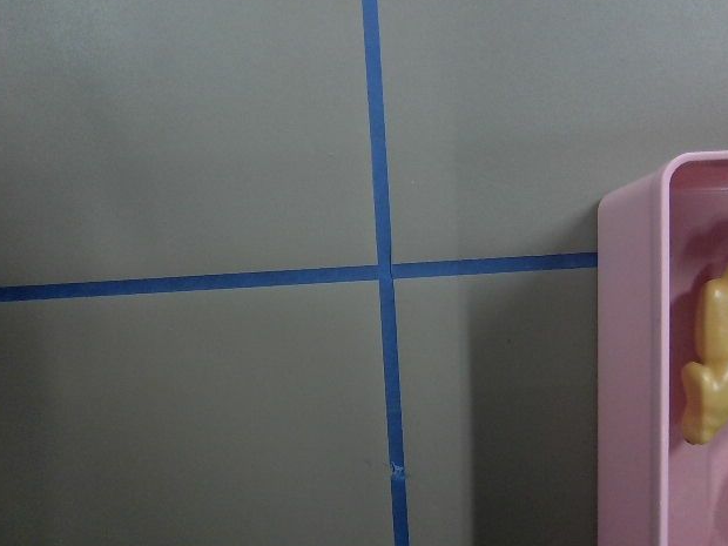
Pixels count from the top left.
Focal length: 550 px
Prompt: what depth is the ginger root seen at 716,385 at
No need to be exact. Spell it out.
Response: three hundred thirty-eight millimetres

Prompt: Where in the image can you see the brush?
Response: not found

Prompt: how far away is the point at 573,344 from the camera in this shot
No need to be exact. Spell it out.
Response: three hundred seventy-nine millimetres

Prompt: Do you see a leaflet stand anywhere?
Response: nope

